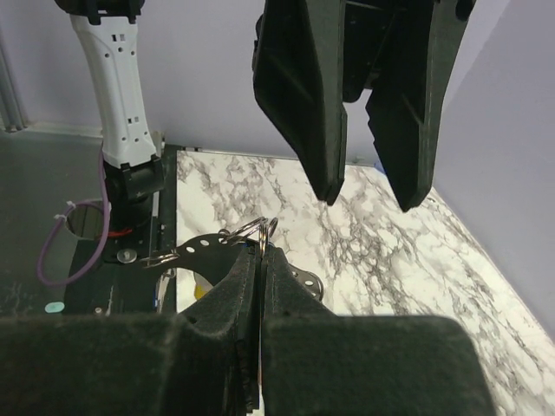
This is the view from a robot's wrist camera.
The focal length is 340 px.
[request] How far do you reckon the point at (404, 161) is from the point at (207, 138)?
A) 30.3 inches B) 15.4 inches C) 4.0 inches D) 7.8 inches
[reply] A) 30.3 inches
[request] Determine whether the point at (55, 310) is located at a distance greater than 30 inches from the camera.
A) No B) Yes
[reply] A) No
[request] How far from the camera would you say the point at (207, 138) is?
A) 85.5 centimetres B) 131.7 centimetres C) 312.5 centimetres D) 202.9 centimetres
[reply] A) 85.5 centimetres
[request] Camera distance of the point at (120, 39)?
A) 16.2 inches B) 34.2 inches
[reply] A) 16.2 inches
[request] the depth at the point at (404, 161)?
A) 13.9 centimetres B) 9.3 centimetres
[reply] A) 13.9 centimetres
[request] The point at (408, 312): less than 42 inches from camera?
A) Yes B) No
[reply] A) Yes
